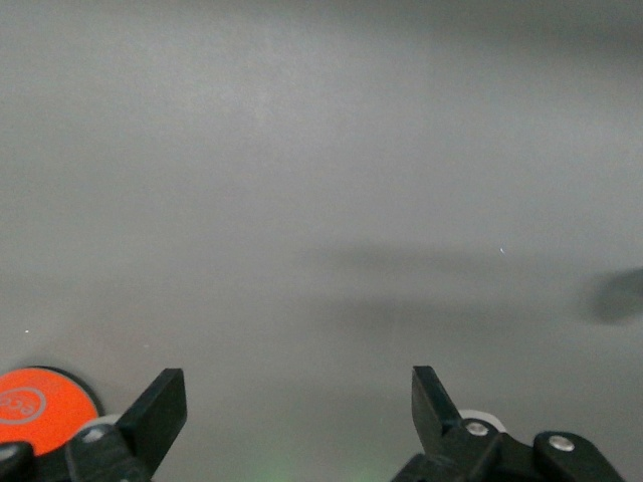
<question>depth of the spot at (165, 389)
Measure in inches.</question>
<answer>Close to 5.2 in.</answer>
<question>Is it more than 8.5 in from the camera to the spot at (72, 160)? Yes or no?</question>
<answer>Yes.</answer>
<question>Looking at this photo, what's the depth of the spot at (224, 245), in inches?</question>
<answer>I'd say 22.2 in.</answer>
